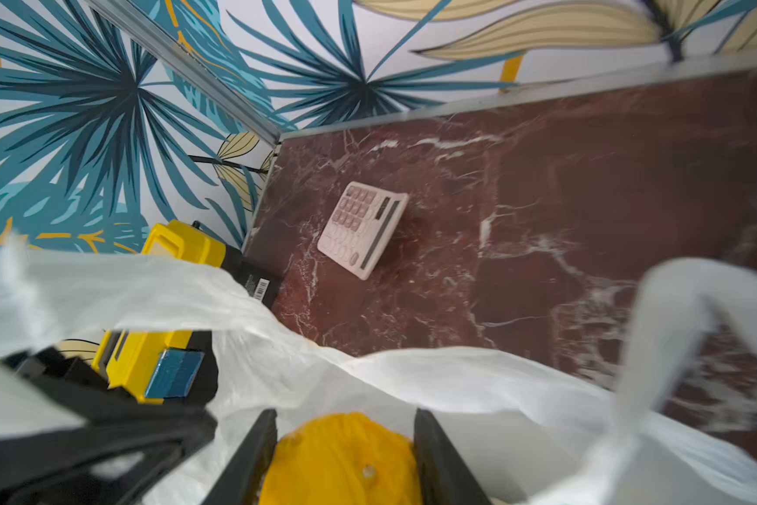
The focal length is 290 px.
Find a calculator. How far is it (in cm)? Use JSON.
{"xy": [363, 227], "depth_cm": 42.5}
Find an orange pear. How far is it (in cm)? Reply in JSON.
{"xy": [340, 467], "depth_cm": 8.0}
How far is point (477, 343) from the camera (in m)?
0.32
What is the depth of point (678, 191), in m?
0.26
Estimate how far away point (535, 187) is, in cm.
33.0
